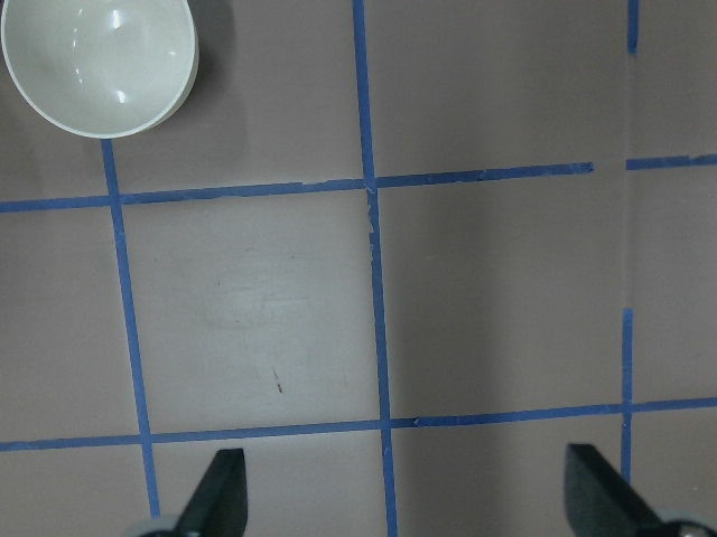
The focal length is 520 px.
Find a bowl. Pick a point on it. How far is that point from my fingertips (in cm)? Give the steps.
Where the fingertips would meet: pixel (401, 456), depth ≈ 16.0 cm
Bowl: pixel (105, 67), depth ≈ 46.6 cm
Forward = object depth - fingertip depth = 46.6 - 16.0 = 30.6 cm
Right of the fingertips ≈ -24.2 cm
Down from the fingertips ≈ -24.0 cm
Distance = sqrt(forward^2 + right^2 + down^2) = sqrt(30.6^2 + (-24.2)^2 + (-24.0)^2) = 45.8 cm
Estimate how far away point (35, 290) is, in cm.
50.0
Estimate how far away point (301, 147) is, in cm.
48.0
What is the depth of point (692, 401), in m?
0.520
